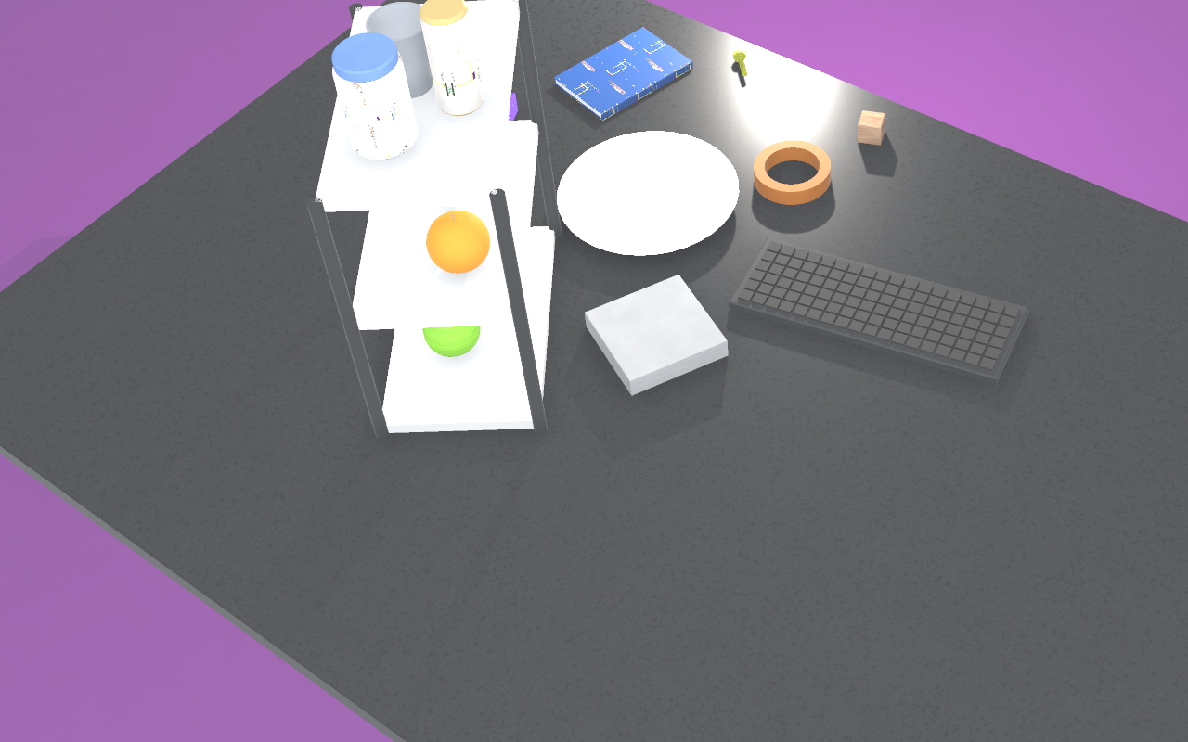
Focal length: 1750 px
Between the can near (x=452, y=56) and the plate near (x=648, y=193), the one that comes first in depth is the can.
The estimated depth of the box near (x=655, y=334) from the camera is 2.22m.
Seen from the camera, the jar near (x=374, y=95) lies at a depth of 1.86m.
